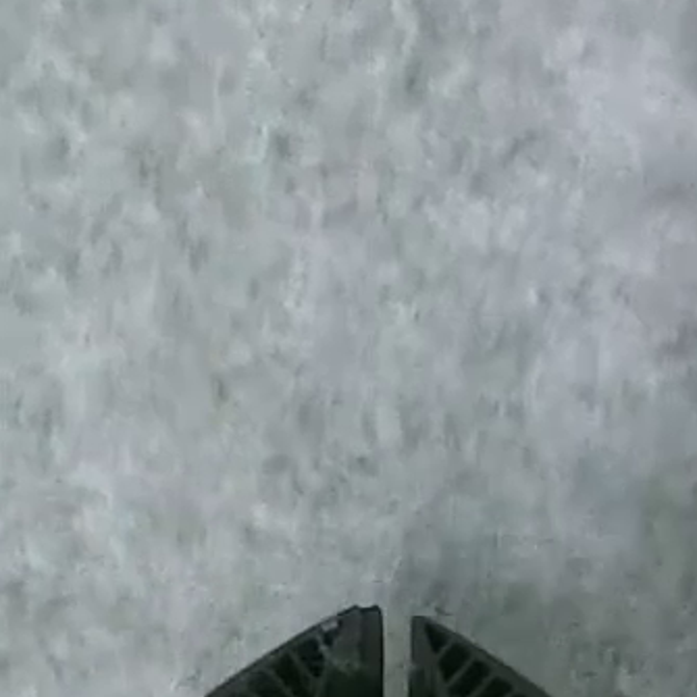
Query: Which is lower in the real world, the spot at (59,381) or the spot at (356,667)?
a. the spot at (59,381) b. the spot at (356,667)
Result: a
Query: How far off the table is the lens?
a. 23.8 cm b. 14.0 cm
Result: b
